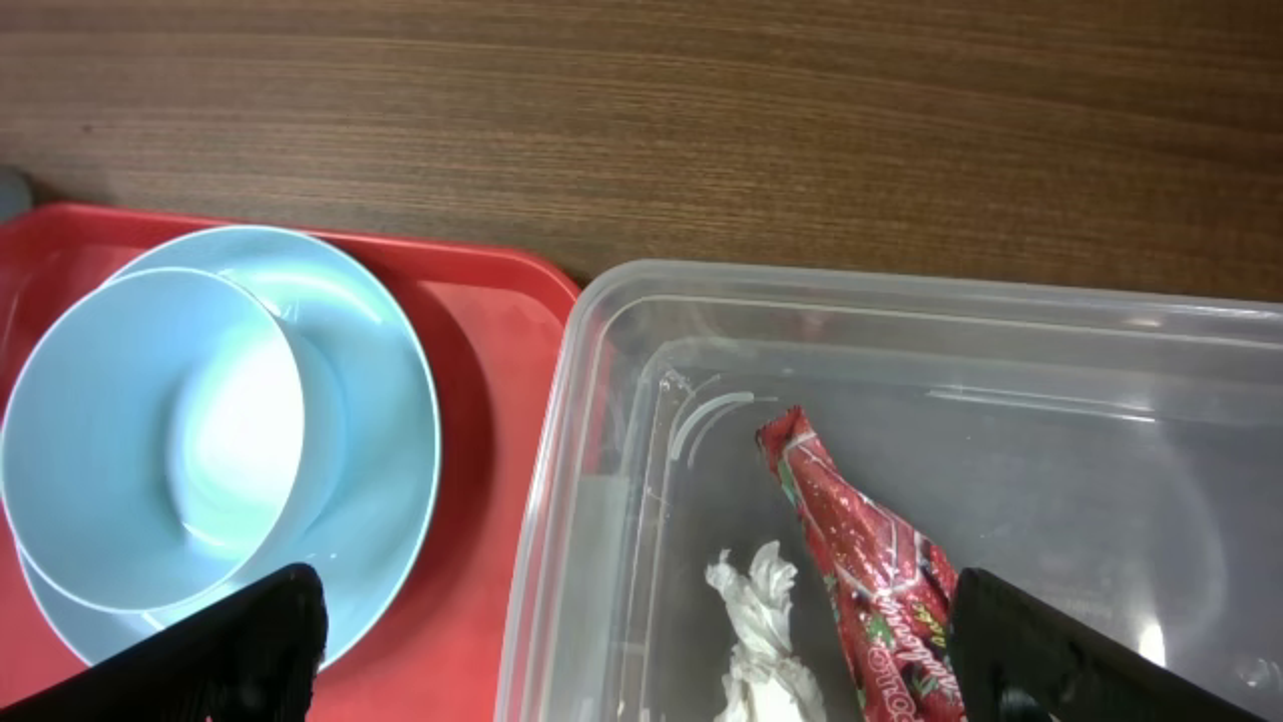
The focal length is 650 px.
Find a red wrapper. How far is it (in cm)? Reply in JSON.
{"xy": [889, 572], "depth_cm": 21.3}
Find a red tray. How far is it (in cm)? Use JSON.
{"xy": [488, 299], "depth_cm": 26.6}
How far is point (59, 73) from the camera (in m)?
0.32
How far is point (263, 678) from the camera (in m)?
0.08
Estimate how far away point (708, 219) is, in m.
0.26
